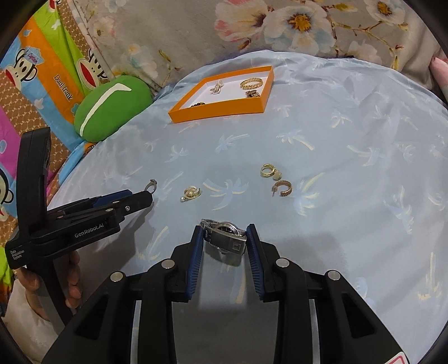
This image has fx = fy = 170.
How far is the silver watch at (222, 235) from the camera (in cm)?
11.7
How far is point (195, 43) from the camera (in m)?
0.420
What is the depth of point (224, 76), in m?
0.417
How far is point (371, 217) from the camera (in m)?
0.106
